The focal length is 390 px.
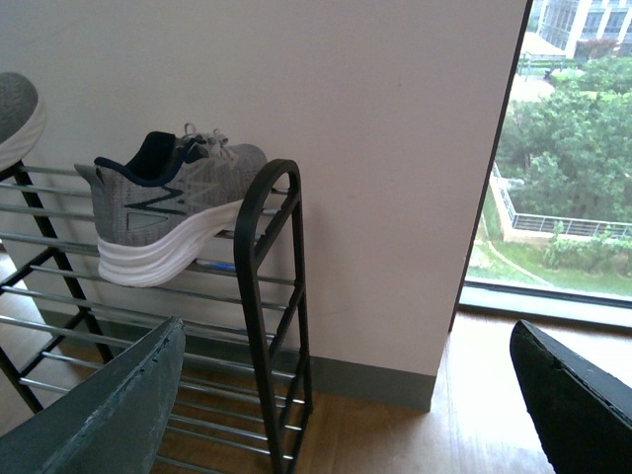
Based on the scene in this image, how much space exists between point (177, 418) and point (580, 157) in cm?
106.0

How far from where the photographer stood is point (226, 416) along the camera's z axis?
2.715ft

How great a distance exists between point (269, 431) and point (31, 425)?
1.768 ft

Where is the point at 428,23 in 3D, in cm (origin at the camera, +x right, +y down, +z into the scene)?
(13.7, -26.9, 48.0)

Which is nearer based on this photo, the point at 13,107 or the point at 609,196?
the point at 13,107

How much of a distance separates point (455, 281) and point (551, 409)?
2.143 ft

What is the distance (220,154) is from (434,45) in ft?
0.987

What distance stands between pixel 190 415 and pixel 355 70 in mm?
740

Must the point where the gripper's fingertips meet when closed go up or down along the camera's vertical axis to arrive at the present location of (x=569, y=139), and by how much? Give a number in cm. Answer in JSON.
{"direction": "up", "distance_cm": 25.7}

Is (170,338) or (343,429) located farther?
(343,429)

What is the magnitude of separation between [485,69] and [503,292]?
2.537ft

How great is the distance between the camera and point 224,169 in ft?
1.373

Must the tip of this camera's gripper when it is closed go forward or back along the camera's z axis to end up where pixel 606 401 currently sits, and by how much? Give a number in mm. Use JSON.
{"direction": "back", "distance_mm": 30}

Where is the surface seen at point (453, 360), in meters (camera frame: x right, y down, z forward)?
(0.323, 0.280, 0.921)

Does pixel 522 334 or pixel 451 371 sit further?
pixel 451 371

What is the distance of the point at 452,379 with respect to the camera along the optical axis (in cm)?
88.2

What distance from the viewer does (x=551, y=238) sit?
1052 millimetres

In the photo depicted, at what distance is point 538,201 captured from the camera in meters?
1.003

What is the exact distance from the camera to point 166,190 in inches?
14.46

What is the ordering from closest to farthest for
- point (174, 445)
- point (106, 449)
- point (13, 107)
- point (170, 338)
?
point (106, 449), point (170, 338), point (13, 107), point (174, 445)

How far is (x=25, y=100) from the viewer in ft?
1.287

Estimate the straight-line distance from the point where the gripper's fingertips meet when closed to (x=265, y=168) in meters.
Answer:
0.324

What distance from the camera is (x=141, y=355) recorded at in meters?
0.082

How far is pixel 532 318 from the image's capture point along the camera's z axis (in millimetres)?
1034

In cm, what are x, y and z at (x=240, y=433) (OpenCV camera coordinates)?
(-15.4, 38.7, 79.2)

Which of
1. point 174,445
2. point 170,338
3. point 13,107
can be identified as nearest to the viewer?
point 170,338

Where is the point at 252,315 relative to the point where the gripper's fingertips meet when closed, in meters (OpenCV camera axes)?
(-0.074, 0.053, 0.304)
